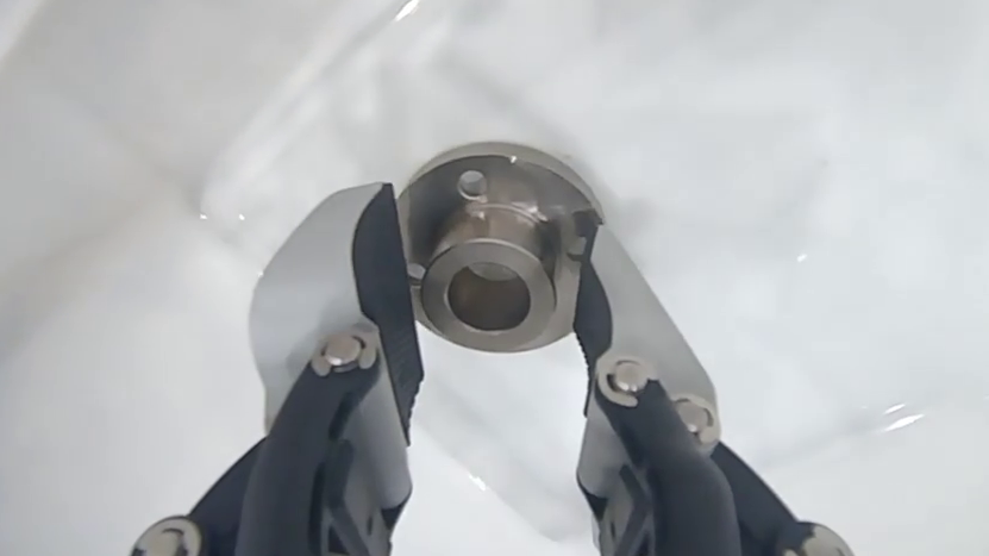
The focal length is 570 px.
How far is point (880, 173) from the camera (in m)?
0.128
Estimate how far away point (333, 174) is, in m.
0.146
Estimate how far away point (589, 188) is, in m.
0.139
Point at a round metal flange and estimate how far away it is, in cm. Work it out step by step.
Position in the image: (487, 217)
Edge pixels: (464, 346), (515, 145)
Apparent span = √((515 - 464)² + (346 - 145)²) = 207 px
True span ≈ 5.1 cm
Depth = focal length × true span / apparent span = 570 × 5.1 / 207 = 14.0 cm
